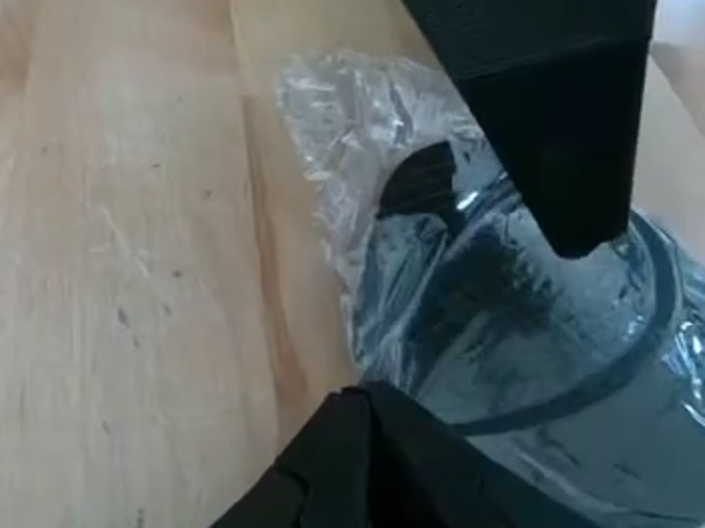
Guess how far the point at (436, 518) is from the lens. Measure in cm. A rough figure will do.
7

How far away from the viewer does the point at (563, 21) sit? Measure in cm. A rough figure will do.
10

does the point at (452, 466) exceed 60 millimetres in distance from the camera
Yes.

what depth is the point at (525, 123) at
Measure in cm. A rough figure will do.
11

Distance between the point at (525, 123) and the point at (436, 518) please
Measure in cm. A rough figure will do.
7

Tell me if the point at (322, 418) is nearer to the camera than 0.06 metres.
No.

